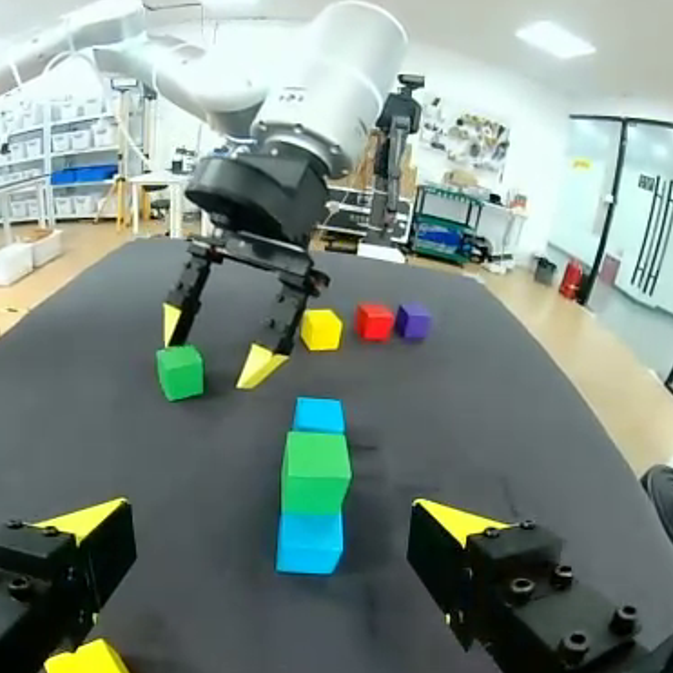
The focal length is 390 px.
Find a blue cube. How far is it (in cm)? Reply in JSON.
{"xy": [316, 416], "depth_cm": 25.1}
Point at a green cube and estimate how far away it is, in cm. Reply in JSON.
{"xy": [316, 461], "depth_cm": 17.5}
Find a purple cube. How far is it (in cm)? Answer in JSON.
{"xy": [412, 321], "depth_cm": 41.6}
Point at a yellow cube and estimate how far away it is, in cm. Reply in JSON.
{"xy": [98, 670], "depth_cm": 10.0}
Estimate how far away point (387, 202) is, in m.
2.354
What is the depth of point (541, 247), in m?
4.054
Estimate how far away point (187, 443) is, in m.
0.257
